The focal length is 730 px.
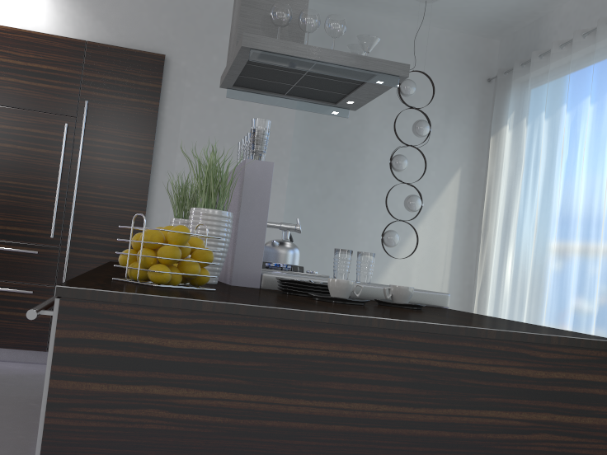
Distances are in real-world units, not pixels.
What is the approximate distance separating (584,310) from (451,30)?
3.33m

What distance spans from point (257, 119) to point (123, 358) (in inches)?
55.2

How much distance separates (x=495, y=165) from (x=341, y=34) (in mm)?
3536

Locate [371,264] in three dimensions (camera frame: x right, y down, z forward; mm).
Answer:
(259, 140, 2777)

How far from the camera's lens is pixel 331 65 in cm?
386

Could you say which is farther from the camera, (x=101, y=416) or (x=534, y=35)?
(x=534, y=35)

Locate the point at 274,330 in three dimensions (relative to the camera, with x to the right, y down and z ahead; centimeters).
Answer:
(-6, 21, 147)

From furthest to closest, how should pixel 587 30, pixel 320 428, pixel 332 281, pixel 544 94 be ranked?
pixel 544 94 > pixel 587 30 > pixel 332 281 > pixel 320 428

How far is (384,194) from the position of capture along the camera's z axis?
718cm

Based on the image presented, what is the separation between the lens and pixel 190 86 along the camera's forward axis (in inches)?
233

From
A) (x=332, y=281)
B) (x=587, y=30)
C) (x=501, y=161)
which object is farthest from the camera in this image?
(x=501, y=161)

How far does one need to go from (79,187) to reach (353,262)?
270cm

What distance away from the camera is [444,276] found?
7.29m

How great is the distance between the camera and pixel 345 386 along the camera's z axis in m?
1.50

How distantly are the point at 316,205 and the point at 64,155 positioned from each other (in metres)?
2.41

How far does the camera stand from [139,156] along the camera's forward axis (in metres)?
5.76

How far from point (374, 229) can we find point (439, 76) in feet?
5.55

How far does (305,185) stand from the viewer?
700 centimetres

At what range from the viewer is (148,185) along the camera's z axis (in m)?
5.76

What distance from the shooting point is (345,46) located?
7.13 metres

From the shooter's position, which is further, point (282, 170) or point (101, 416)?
point (282, 170)

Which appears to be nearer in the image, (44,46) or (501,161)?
(44,46)

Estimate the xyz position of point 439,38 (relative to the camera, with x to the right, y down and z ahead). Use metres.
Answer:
(1.37, -1.90, 7.36)
